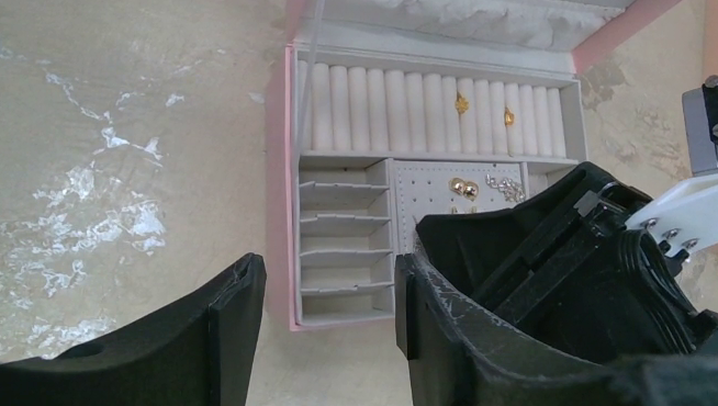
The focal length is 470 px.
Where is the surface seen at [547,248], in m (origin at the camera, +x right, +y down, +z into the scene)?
(0.079, 0.019, 0.197)

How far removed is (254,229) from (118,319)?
0.10 m

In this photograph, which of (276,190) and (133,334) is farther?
(276,190)

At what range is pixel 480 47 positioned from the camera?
328mm

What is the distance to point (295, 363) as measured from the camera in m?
0.35

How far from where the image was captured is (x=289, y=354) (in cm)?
34.6

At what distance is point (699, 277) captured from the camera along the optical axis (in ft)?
1.64

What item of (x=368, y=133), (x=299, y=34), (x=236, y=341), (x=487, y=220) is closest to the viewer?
(x=236, y=341)

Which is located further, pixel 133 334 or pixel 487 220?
pixel 487 220

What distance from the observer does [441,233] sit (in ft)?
0.89

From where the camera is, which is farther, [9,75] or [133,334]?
[9,75]

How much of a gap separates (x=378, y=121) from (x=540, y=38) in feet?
0.44

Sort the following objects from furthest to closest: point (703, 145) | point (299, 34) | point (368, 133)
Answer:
point (368, 133)
point (299, 34)
point (703, 145)

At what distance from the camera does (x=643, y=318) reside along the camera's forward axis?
0.17 meters

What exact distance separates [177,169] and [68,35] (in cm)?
11.5

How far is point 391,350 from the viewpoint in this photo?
14.72 inches

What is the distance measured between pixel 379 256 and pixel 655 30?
450mm

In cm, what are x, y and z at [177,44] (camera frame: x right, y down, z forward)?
(-13.2, -11.5, 33.8)

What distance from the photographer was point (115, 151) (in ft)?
1.04

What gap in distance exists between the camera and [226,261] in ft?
1.11

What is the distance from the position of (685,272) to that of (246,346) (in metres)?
0.53

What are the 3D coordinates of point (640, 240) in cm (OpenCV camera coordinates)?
(10.8, 1.4, 17.9)

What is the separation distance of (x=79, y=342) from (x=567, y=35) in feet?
1.28
